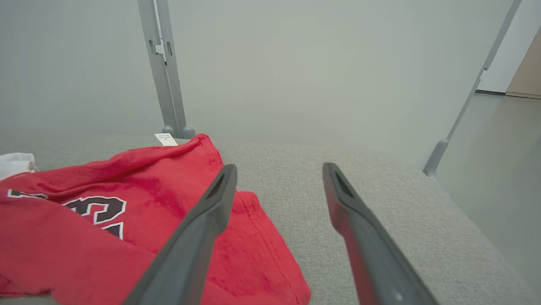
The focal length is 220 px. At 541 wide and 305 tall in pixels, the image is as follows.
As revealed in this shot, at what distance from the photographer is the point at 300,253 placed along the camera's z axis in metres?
0.220

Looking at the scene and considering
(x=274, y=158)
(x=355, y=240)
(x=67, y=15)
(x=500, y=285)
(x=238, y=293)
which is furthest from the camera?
(x=67, y=15)

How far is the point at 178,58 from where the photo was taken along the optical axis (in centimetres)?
62.6

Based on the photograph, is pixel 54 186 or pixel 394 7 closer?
pixel 54 186

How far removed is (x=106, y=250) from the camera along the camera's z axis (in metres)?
0.180

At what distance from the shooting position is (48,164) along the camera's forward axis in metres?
0.313

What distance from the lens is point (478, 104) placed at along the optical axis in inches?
104.11

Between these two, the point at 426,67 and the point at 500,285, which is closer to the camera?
the point at 500,285

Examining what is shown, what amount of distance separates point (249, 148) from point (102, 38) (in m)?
0.571

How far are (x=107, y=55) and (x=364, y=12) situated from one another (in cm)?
73.8

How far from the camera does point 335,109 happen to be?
2.344ft

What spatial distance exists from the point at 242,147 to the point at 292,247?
22.4cm

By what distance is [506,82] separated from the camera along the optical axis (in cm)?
264.0

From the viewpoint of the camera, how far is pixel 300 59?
24.82 inches

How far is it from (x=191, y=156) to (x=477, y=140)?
2326mm

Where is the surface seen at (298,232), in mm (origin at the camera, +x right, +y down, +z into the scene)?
(32, 90, 241)

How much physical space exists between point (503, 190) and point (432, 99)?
3.416 ft

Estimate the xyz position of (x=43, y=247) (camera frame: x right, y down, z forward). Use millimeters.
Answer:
(-196, 82, 177)

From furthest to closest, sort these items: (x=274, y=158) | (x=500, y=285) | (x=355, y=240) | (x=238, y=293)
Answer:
(x=274, y=158) > (x=500, y=285) > (x=238, y=293) > (x=355, y=240)

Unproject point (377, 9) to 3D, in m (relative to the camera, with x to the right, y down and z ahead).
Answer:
(0.288, -0.385, 0.568)

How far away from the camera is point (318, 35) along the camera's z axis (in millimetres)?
599

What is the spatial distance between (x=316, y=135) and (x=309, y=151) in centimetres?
36.6

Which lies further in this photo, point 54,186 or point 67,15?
point 67,15
